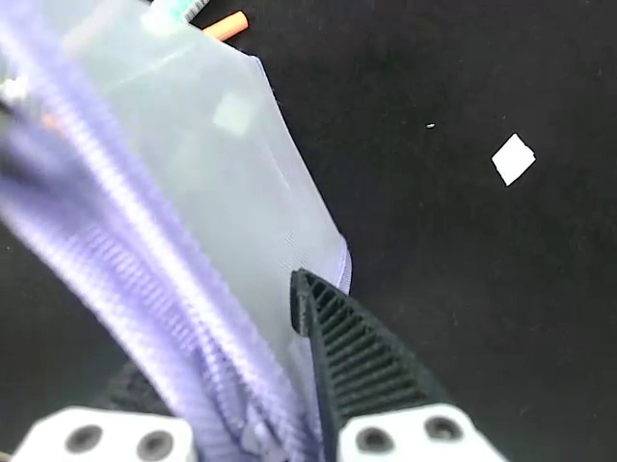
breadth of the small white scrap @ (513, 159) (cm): 2.3
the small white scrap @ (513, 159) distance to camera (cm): 27.2
